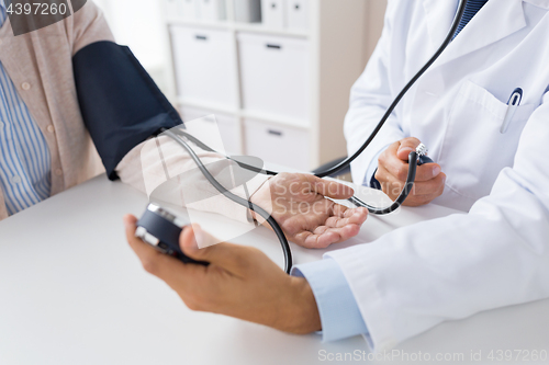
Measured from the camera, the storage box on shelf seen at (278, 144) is 2.9 metres away.
